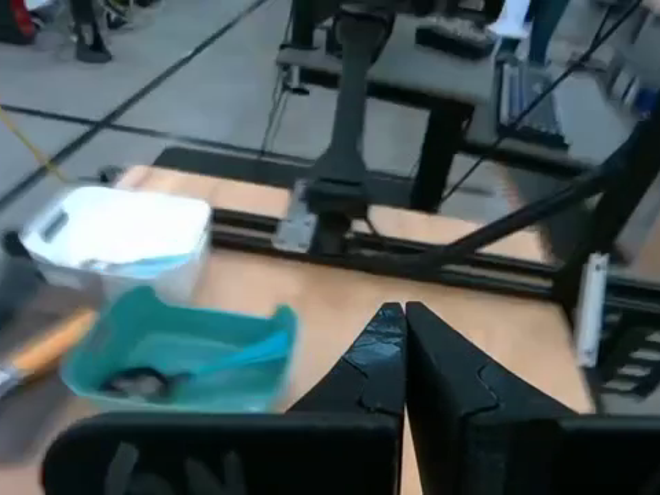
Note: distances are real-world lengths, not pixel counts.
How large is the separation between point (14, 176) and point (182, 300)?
6.901 feet

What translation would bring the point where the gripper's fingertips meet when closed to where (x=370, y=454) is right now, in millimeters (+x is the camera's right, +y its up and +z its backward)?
(-14, 4, 74)

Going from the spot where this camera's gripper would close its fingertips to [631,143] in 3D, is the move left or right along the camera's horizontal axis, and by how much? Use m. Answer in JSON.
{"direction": "right", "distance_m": 0.376}

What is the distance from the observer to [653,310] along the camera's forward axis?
27.45 inches

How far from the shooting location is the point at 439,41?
3.428ft

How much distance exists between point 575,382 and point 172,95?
10.001 ft

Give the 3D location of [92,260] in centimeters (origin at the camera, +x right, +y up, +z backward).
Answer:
(-31.4, -1.7, -60.8)

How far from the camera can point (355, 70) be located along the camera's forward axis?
62.0 centimetres

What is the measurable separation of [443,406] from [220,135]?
2.761 metres

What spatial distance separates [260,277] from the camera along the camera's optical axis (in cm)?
64.8

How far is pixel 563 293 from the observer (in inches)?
26.32

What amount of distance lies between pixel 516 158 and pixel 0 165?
2.385m

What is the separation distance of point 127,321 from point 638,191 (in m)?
0.669

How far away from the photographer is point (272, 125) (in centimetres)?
278.5

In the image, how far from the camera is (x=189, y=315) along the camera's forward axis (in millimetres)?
540

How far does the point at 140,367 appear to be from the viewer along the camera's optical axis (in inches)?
19.18

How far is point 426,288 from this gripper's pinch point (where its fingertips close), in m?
0.574

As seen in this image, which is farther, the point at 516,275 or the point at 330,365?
the point at 516,275

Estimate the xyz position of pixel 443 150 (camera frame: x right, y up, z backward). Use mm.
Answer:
(239, 204, -925)

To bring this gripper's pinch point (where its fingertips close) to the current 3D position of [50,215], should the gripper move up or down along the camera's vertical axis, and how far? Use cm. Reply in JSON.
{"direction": "up", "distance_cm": 6.2}

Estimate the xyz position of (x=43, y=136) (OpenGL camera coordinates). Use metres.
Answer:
(-1.531, 0.592, -2.465)

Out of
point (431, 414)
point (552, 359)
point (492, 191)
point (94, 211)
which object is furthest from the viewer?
point (492, 191)

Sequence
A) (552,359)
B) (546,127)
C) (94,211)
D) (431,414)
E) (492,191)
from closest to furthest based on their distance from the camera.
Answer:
(431,414), (552,359), (94,211), (546,127), (492,191)

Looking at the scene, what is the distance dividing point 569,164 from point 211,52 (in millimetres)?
3414

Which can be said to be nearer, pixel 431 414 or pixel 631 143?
pixel 431 414

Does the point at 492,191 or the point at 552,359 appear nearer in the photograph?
the point at 552,359

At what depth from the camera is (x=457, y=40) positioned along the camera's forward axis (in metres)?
1.029
